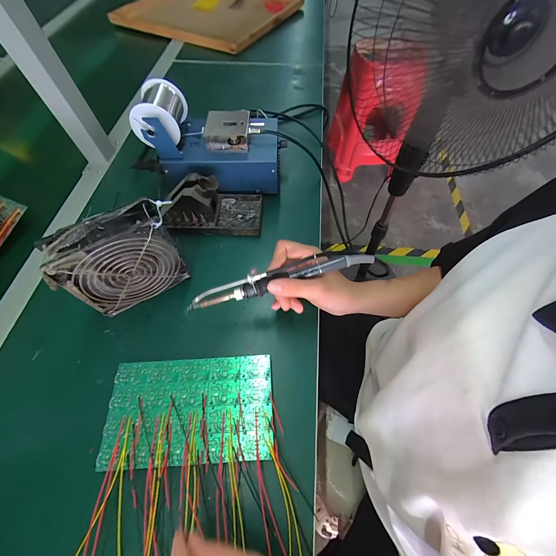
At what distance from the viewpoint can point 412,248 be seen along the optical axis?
1.327 meters

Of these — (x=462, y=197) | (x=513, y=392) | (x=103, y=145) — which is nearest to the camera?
(x=513, y=392)

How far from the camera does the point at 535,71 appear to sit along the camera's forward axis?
1.325ft

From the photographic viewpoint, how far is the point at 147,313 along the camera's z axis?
35.7cm

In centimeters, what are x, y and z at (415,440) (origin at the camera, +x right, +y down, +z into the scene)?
(12.6, 14.9, 24.8)

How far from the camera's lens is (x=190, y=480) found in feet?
0.845

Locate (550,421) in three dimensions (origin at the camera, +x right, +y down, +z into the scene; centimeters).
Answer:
(15.1, 7.9, 14.9)

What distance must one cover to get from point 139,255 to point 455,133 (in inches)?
23.16

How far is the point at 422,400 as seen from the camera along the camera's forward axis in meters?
0.246

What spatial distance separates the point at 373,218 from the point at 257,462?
135.5cm

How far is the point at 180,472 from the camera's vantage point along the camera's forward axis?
10.31 inches

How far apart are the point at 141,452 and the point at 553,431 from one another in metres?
0.325

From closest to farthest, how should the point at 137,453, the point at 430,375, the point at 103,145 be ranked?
the point at 430,375 → the point at 137,453 → the point at 103,145

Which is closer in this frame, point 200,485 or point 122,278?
point 200,485

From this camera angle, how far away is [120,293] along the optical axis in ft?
1.091

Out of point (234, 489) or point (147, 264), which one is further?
point (147, 264)

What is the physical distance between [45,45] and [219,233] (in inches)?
13.71

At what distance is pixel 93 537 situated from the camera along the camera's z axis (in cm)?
23.9

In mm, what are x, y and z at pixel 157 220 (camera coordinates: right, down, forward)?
(-128, -61, 286)

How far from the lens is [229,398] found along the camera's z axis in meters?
0.295

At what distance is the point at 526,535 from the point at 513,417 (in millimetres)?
59

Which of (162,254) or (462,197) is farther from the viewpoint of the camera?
(462,197)
